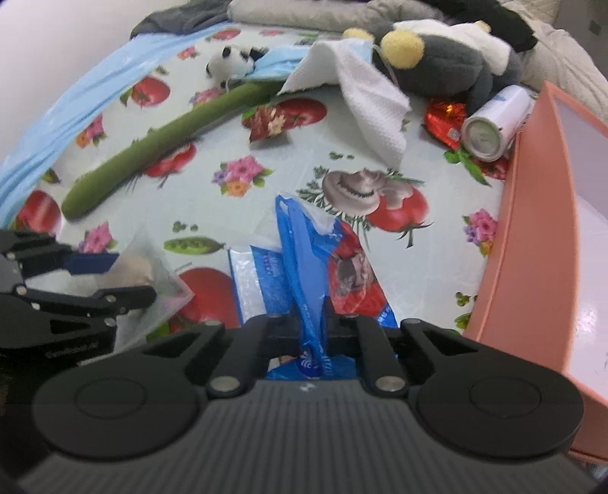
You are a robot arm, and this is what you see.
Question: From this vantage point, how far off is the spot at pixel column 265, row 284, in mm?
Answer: 170 mm.

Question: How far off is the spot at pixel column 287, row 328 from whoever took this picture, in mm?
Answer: 97 mm.

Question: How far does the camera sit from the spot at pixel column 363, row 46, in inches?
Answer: 12.1 in.

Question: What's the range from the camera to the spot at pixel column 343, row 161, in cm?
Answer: 28.5 cm.

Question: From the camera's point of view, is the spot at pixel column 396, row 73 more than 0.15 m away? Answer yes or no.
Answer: Yes.

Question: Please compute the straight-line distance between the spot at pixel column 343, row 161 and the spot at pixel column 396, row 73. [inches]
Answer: 6.2 in.

